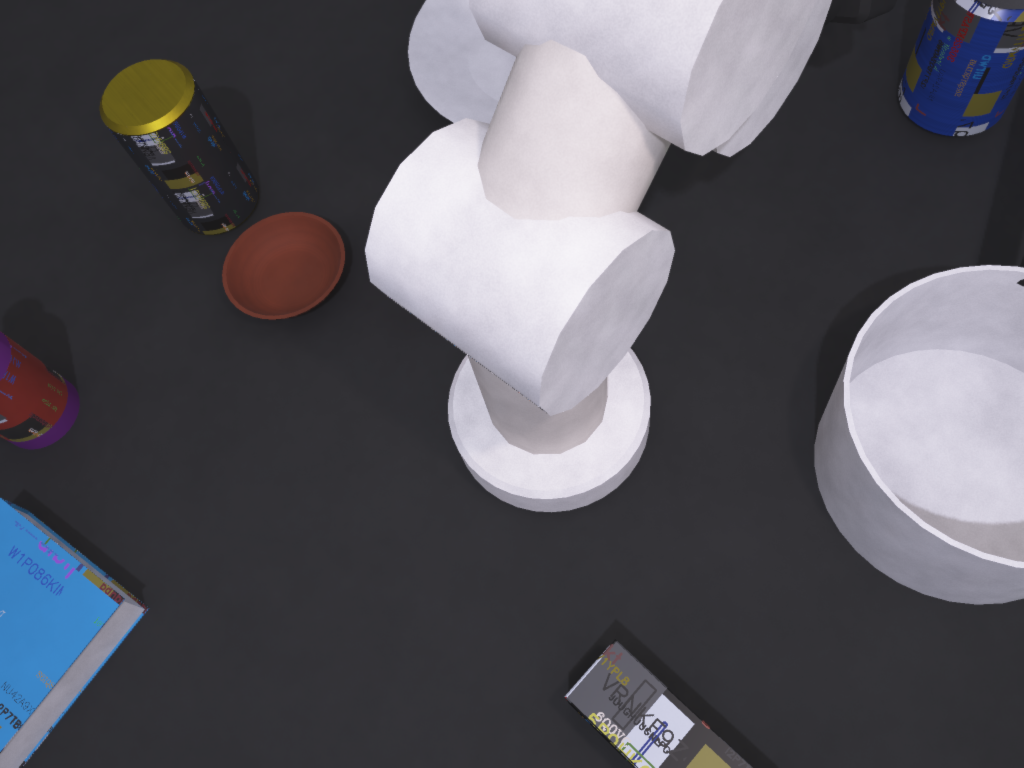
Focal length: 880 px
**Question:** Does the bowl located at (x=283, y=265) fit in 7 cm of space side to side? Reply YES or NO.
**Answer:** NO.

